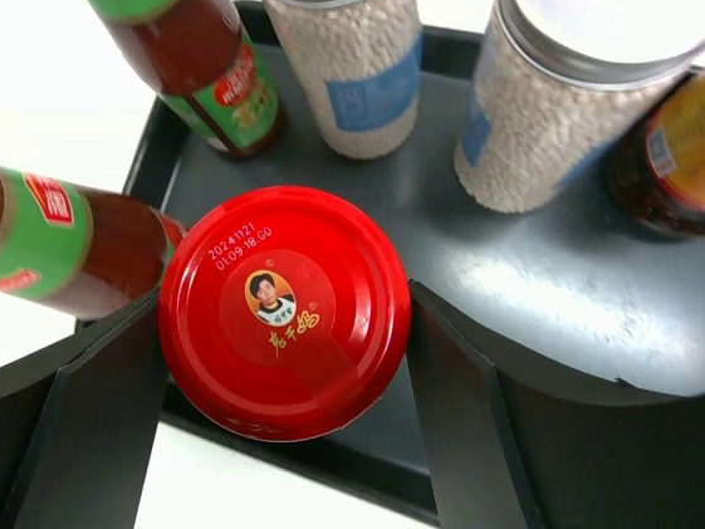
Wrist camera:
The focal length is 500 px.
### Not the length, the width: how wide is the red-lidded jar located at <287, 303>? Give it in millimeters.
61

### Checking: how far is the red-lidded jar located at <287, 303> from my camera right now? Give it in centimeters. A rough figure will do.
12

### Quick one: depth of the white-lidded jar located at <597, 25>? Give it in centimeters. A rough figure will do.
13

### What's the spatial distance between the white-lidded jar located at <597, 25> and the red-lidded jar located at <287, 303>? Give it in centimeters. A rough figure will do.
11

